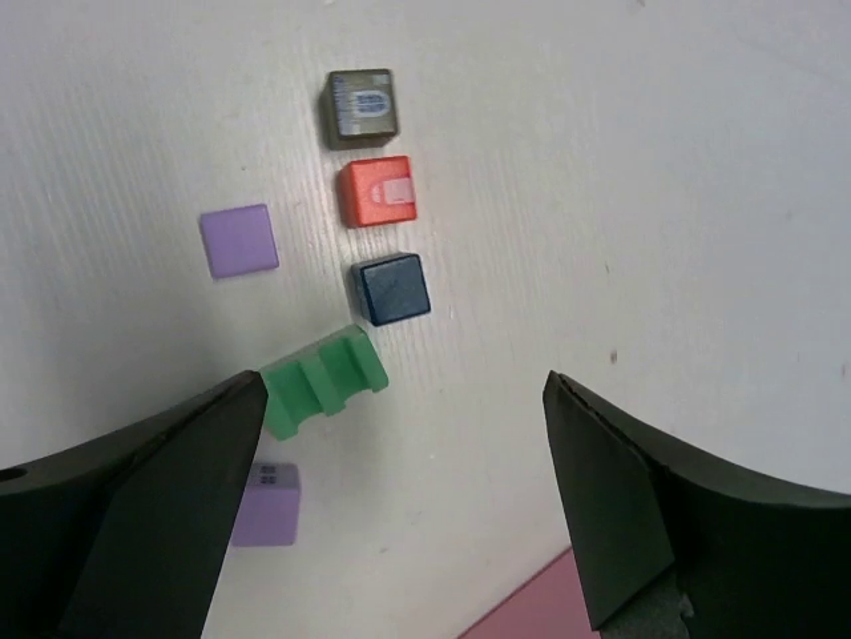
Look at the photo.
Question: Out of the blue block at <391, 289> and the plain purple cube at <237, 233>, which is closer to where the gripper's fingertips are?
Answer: the blue block

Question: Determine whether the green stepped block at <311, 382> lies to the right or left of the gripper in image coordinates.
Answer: left

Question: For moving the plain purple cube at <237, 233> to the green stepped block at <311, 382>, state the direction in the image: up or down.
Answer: down

